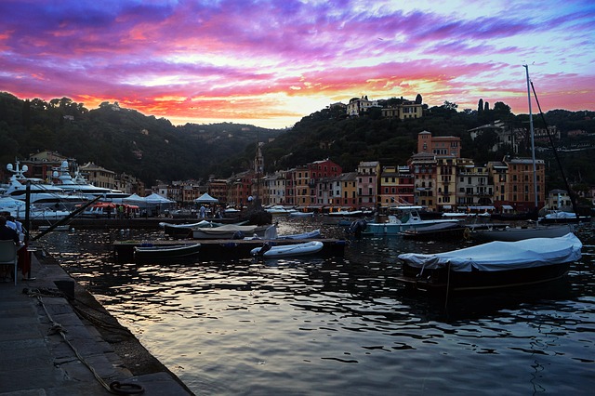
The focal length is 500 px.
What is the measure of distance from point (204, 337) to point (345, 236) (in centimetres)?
3822

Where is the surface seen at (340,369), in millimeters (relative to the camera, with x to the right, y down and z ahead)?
(869, 3449, 10070)

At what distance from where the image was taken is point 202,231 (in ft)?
126

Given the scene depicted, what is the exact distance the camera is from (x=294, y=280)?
22078 millimetres

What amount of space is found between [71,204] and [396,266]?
50.2 m

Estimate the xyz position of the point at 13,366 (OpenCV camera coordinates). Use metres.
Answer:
(-3.85, 2.29, 6.78)

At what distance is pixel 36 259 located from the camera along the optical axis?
19969 mm

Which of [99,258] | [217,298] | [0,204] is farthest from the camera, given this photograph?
[0,204]

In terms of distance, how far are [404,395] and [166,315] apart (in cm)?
830

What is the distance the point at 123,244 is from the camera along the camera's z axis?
28953 mm

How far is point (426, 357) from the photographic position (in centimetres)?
1095

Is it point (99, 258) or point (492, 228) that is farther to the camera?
point (492, 228)

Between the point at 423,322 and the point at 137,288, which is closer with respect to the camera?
the point at 423,322

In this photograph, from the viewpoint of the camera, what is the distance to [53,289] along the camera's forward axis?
1272 cm

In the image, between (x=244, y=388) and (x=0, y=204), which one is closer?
(x=244, y=388)

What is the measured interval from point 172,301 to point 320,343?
698cm

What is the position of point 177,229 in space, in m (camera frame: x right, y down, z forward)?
(-10.93, 2.83, 45.47)

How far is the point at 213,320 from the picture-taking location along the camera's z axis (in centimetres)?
1424

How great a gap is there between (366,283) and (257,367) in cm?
1162

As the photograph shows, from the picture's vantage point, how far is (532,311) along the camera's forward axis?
15844mm

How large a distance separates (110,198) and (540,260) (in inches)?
2185

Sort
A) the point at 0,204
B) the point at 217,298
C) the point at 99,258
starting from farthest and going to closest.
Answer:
the point at 0,204, the point at 99,258, the point at 217,298

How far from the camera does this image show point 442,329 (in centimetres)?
1350
